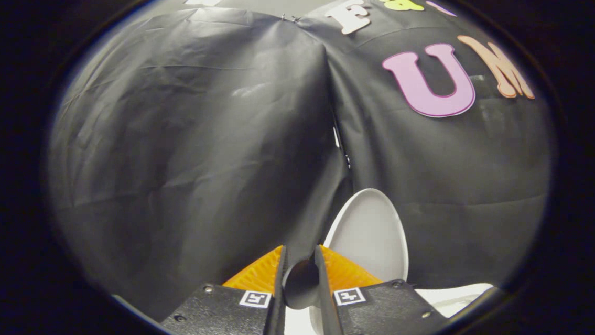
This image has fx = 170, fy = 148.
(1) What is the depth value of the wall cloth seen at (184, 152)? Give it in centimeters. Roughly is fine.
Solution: 36 centimeters
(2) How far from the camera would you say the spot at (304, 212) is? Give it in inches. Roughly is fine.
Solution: 18 inches
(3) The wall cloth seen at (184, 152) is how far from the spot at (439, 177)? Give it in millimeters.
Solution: 731 millimeters
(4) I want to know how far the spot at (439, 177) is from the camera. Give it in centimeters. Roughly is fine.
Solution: 39 centimeters
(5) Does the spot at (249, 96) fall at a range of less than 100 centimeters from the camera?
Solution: yes
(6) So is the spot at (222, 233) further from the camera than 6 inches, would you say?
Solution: yes
